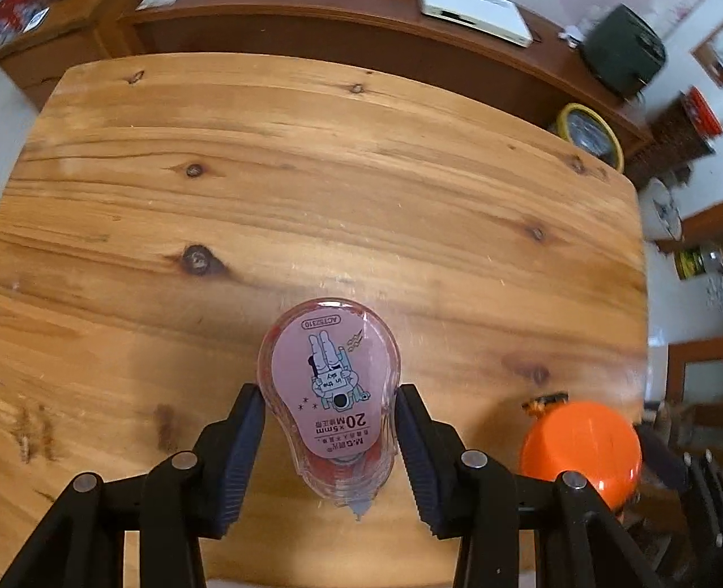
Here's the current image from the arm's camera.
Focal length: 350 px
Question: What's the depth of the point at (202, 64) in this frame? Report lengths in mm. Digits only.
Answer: 233

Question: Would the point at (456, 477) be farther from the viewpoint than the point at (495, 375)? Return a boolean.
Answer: False

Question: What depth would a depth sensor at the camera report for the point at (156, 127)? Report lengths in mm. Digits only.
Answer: 216

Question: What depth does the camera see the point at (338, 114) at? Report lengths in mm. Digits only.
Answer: 244

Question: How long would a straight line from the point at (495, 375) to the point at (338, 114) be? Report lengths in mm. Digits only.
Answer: 226

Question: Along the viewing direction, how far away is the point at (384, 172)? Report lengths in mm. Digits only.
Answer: 241

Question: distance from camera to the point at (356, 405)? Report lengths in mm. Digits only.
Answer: 104

